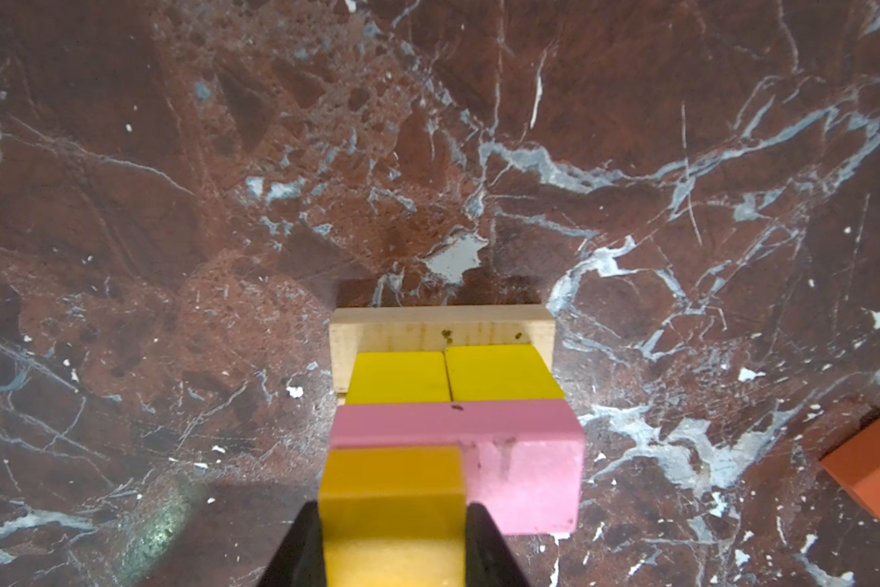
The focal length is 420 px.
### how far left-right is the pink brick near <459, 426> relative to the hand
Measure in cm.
right 1.5

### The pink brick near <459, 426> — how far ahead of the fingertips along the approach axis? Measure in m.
0.016

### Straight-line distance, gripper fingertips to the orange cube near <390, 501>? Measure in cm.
1.5

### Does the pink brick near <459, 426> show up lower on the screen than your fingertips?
no

